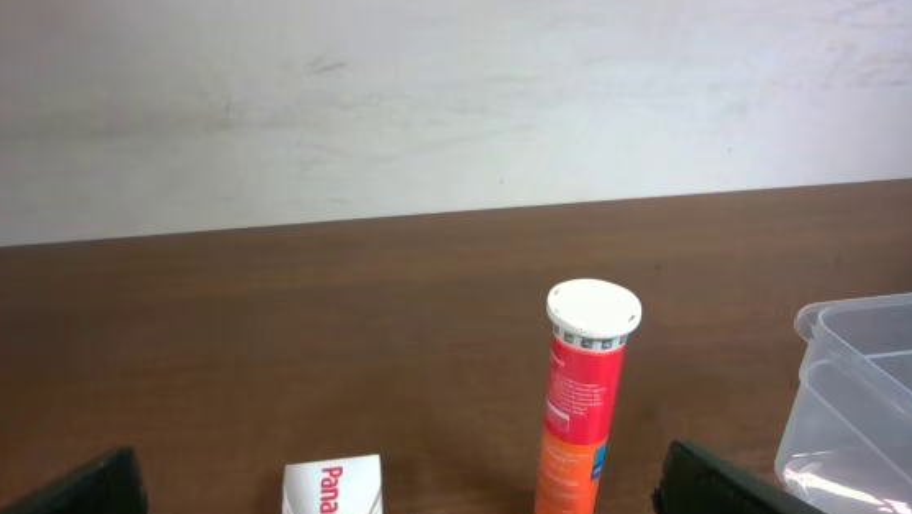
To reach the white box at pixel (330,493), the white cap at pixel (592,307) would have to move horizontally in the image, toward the left.
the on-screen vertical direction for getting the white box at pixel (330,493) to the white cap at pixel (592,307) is up
